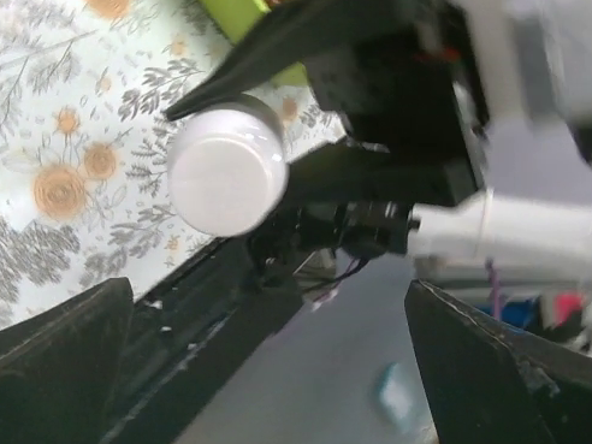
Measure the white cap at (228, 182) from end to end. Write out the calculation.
Physical size ~ 5.1 cm
Edges: (214, 109), (239, 234)
Size in pixels = sqrt((239 - 214)**2 + (234 - 109)**2) = 127 px
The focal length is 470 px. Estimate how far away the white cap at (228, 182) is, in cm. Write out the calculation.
Distance from the camera = focal length * physical size / size in pixels = 470 * 5.1 / 127 = 18.9 cm
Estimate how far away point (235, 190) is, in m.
0.176
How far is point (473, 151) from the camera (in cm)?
18.6
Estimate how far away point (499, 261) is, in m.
0.448
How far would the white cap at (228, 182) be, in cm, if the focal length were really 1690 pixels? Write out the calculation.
Distance from the camera = focal length * physical size / size in pixels = 1690 * 5.1 / 127 = 67.9 cm
